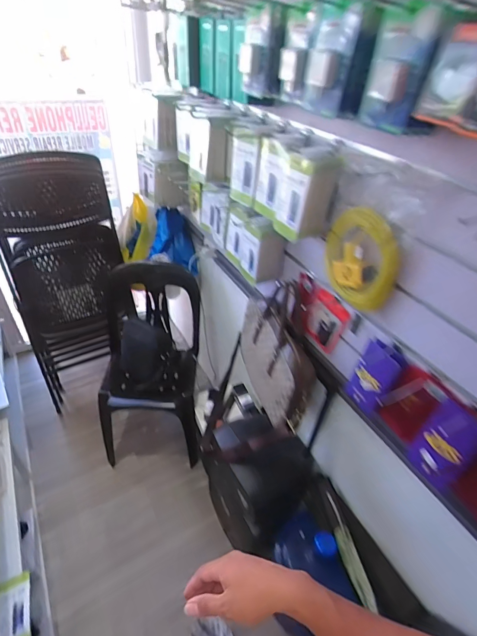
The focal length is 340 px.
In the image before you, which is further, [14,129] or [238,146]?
[14,129]

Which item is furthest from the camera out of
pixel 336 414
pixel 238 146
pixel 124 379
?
pixel 124 379

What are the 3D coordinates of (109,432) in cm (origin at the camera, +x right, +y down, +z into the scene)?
(-51.7, 46.0, 138.3)

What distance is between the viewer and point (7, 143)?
54.12 inches

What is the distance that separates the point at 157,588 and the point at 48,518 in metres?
0.482

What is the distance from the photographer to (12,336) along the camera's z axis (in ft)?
6.138

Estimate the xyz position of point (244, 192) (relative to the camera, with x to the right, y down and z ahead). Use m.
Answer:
(0.015, -0.311, 0.849)

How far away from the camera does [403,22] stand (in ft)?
1.418

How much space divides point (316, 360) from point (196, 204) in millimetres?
663

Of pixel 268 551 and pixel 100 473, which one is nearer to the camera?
pixel 268 551

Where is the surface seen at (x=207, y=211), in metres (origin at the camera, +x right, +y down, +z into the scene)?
(-0.101, -0.347, 1.123)

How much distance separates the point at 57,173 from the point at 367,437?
150.4 cm

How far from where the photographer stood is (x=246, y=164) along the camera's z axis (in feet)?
2.669

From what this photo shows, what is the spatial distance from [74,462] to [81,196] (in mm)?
1198

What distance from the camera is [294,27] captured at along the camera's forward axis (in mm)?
592

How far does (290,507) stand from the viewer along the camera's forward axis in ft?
3.448

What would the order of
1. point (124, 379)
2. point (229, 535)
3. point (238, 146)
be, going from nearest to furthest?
point (238, 146) → point (229, 535) → point (124, 379)

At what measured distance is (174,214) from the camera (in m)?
1.449

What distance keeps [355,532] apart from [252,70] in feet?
3.749

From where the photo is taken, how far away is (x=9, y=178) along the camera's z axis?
4.400 ft

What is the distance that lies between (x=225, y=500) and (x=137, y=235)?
1.152 metres

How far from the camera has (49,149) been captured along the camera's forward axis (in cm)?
145.2

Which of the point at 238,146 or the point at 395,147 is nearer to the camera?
the point at 395,147
